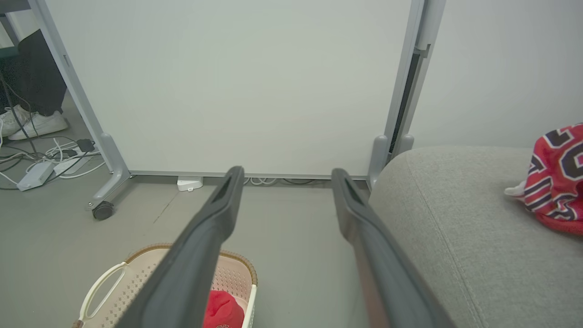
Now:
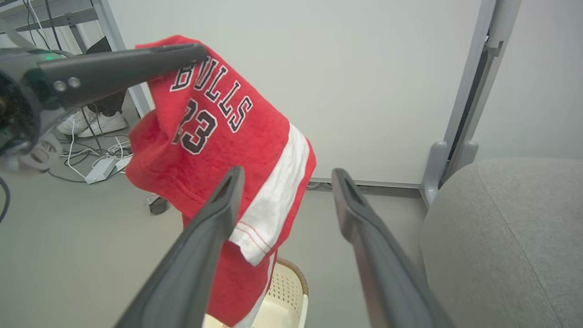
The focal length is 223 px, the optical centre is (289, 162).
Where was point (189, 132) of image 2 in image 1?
moved
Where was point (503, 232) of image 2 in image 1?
[422, 209]
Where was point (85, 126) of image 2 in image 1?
[17, 128]
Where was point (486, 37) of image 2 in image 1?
[416, 40]
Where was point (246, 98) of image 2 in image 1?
moved
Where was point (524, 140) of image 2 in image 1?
[452, 133]
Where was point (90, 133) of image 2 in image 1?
[23, 135]
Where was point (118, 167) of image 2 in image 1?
[57, 172]
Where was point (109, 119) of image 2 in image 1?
[46, 119]
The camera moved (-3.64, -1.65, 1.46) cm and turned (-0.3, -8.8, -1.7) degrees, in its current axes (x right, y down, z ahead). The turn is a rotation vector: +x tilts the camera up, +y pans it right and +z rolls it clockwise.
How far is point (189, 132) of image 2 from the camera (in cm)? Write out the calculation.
Match in image 1: it moved, so can't triangulate
Depth ≈ 13.6 cm
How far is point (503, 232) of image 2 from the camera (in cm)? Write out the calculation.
Match in image 1: (422, 209)
Lens distortion: too large to triangulate
Depth ≈ 27.0 cm
